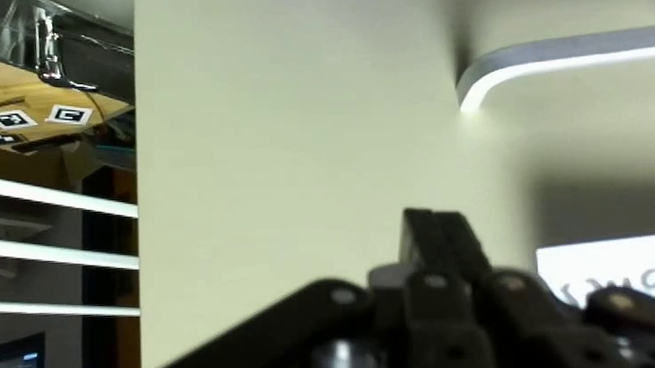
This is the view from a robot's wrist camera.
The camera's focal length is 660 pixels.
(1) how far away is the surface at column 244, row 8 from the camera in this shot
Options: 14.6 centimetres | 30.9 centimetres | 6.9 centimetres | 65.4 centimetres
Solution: 30.9 centimetres
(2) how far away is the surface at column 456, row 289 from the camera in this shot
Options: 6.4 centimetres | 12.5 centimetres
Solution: 12.5 centimetres
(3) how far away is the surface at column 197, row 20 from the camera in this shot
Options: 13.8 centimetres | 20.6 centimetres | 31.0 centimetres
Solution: 31.0 centimetres
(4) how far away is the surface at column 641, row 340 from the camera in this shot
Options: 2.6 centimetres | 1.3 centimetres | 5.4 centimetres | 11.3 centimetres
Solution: 11.3 centimetres
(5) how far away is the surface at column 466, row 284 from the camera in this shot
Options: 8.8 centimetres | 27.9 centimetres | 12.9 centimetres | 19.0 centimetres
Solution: 12.9 centimetres
